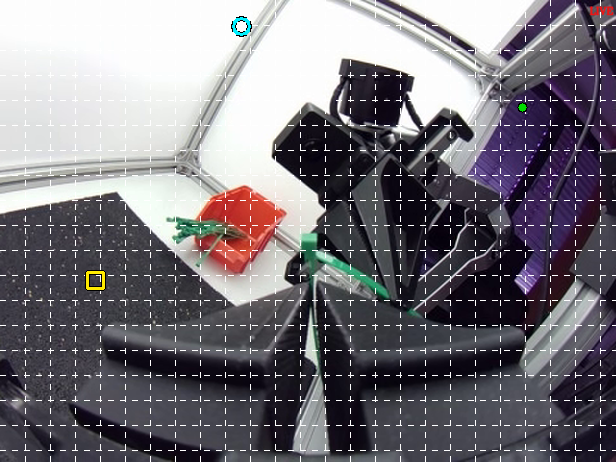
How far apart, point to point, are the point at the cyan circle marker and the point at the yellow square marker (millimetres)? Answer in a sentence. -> The real-world distance between the point at the cyan circle marker and the point at the yellow square marker is approximately 810 mm.
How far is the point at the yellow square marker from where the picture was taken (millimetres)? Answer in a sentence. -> The camera's distance to the point at the yellow square marker comes out to 373 mm.
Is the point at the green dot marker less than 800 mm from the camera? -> No.
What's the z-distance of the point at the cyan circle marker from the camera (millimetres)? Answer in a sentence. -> The camera depth at the point at the cyan circle marker is 726 mm.
